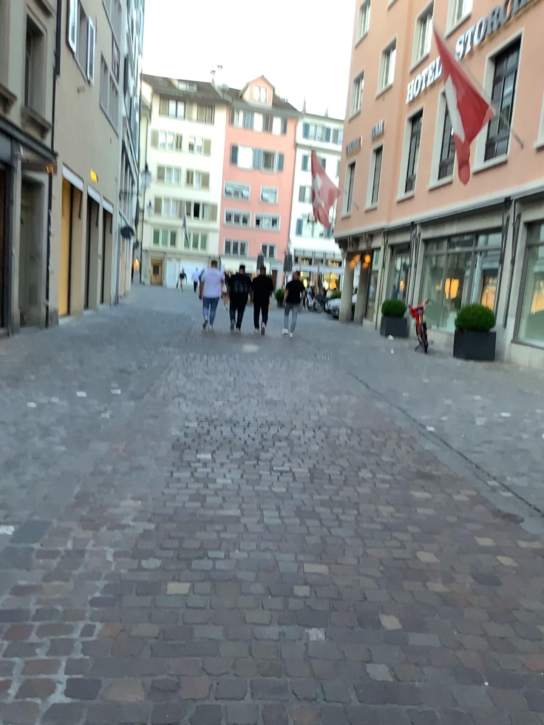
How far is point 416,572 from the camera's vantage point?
8.75 feet

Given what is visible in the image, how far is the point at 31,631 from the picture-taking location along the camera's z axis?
2.06 meters

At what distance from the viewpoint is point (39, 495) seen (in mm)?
3371

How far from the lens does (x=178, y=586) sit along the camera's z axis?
242cm

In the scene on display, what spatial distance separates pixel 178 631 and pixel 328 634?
53 cm

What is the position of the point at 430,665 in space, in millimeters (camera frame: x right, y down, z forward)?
(532, 1036, 2006)

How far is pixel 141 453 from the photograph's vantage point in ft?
13.9

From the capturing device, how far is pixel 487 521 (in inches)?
133

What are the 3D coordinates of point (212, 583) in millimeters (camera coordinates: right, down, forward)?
(-238, 933, 2455)

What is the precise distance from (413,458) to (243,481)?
152cm

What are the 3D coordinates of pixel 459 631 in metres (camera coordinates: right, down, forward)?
(0.69, 1.02, 2.22)

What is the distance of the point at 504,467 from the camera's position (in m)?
4.50

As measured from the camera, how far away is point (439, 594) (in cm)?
247

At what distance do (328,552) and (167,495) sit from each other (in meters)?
1.07

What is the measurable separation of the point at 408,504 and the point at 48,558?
2023mm

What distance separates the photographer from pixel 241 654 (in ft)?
6.56
